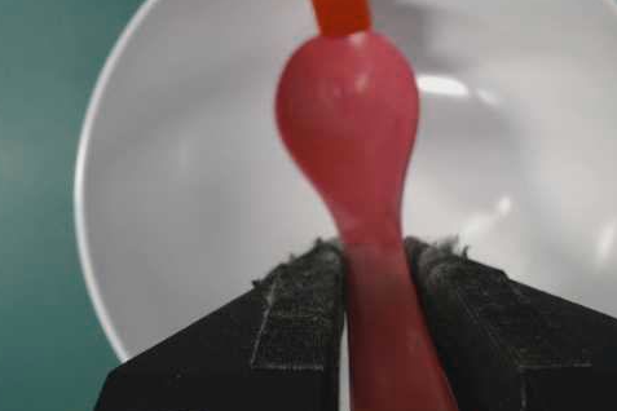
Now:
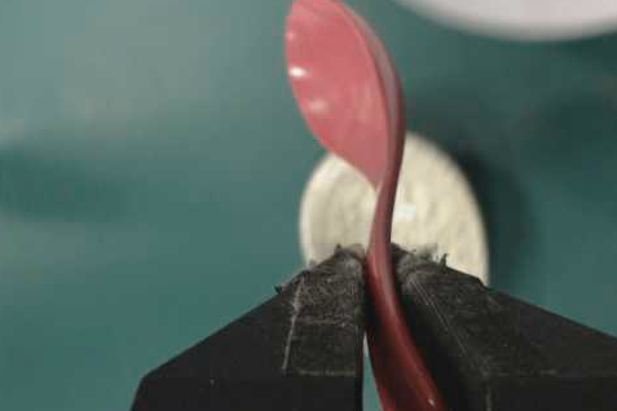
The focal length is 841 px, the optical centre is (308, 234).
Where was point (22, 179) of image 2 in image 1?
out of view
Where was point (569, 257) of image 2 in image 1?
out of view
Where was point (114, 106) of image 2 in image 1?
out of view
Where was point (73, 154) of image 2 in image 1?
out of view
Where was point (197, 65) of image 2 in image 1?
out of view
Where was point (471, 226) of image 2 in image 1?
out of view
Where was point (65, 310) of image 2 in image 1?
out of view
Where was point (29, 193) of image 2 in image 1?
out of view
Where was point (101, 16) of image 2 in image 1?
out of view
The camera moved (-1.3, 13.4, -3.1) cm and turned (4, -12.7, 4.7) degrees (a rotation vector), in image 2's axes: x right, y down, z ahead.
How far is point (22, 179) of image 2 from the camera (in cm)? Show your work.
Same point in image 1: out of view, so can't triangulate
Depth by eye ≈ 39.3 cm
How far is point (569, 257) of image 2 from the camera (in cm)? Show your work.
Same point in image 1: out of view, so can't triangulate
Depth by eye ≈ 29.8 cm
